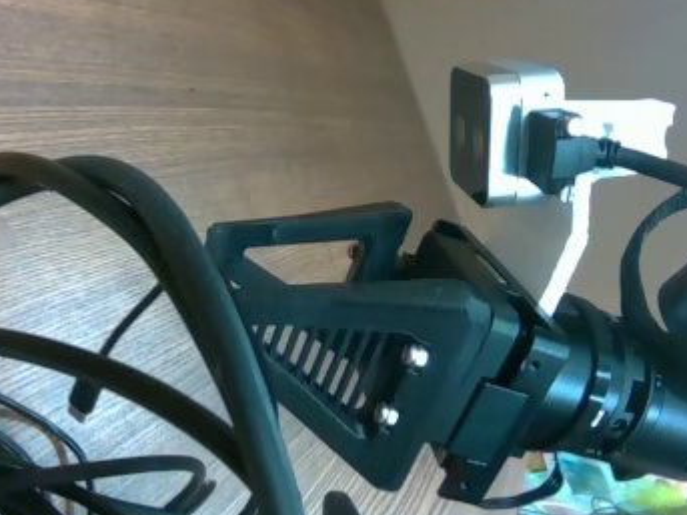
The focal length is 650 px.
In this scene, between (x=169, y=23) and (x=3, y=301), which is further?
(x=169, y=23)

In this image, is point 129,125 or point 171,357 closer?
point 171,357

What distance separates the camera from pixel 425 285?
0.184 meters

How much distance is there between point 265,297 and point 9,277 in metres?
0.154

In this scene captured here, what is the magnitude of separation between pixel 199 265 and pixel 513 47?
3.014 ft

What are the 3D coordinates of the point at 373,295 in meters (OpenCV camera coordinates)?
(0.008, 0.011, 0.180)

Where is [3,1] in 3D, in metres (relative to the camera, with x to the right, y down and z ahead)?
(-0.170, -0.127, 0.320)

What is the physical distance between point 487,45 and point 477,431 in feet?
2.686

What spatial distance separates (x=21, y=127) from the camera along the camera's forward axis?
1.005 ft

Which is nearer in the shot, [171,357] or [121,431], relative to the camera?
[121,431]

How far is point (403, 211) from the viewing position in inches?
9.91

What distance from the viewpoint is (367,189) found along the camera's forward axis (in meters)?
0.687

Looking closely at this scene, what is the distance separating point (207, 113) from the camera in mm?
457

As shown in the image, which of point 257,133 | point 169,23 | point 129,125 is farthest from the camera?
point 257,133

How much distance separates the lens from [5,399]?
25.4cm

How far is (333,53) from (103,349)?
0.496m

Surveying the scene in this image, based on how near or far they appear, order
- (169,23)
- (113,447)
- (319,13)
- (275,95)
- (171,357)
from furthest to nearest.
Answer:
(319,13) → (275,95) → (169,23) → (171,357) → (113,447)

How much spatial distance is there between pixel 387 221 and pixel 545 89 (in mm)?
78

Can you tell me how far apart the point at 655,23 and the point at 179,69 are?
668 mm

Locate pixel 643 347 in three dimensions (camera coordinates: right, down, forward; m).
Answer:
(0.103, 0.031, 0.225)

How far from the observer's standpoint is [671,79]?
850mm

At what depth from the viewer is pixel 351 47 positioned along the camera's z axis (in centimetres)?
77.6

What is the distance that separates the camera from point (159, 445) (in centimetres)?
32.2
